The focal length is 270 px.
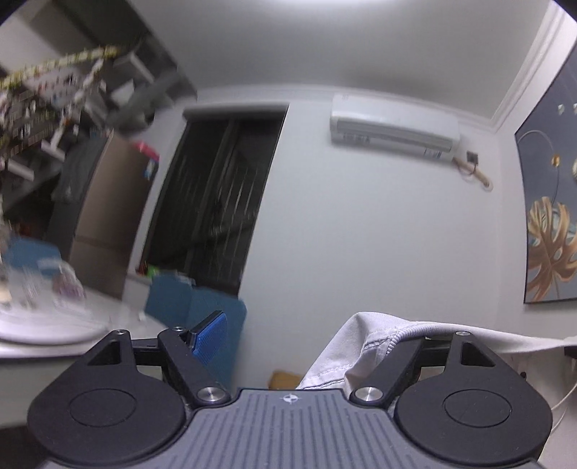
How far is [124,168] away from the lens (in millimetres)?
1564

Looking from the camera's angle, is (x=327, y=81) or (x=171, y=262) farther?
(x=171, y=262)

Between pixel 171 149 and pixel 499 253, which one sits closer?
pixel 499 253

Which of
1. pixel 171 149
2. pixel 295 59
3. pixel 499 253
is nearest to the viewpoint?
pixel 499 253

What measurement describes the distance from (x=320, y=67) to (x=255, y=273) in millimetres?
1314

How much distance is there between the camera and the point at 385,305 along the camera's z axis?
4.276ft

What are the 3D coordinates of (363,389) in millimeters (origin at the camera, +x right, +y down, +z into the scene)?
(19, 36, 63)

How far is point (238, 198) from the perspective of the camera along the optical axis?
5.582ft

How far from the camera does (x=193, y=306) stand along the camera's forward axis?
52.47 inches

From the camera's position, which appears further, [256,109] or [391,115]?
[256,109]

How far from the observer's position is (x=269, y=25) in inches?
43.53

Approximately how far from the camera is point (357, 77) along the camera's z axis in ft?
4.504

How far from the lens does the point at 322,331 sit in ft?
4.403

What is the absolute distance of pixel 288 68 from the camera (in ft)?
4.677

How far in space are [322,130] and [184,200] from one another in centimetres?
106.0

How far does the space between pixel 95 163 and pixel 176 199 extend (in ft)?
2.221

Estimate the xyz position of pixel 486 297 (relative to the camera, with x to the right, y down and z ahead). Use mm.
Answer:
(1072, 247, 1178)

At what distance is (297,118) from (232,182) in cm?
60.8

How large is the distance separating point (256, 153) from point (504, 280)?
5.671ft

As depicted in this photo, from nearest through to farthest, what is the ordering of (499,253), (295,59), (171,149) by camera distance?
(499,253) < (295,59) < (171,149)

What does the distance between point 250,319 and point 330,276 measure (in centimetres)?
49.7

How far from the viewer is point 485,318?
3.796 ft

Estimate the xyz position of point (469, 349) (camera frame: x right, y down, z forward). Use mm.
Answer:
(66, 36, 79)
